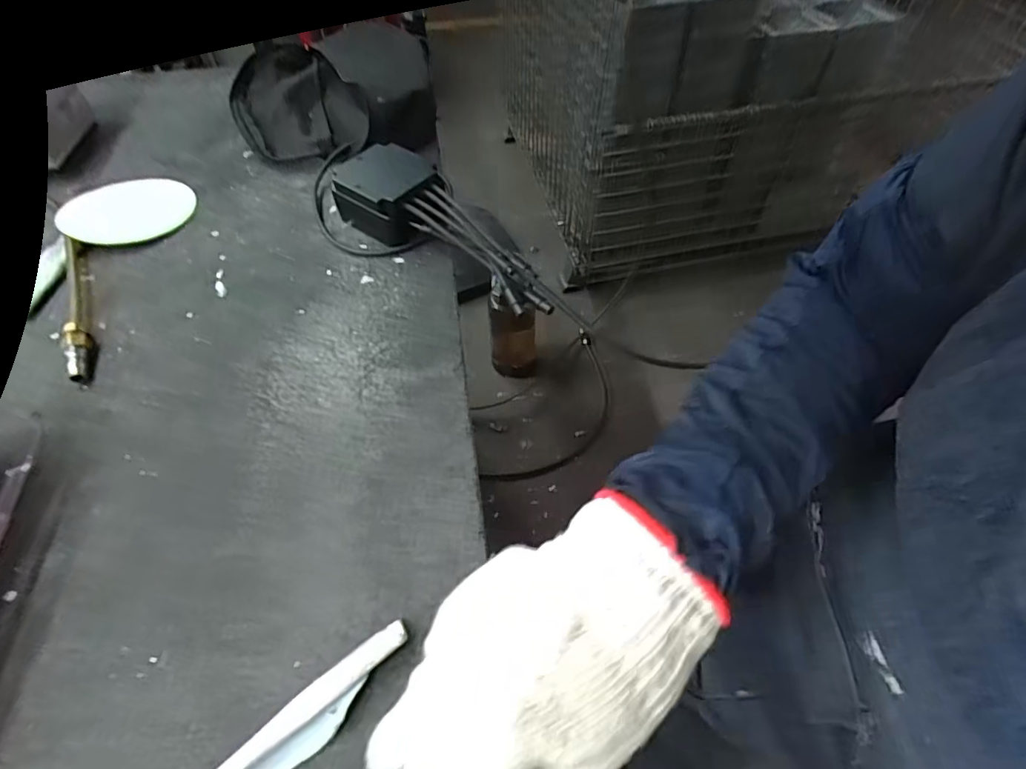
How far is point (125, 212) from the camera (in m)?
0.504
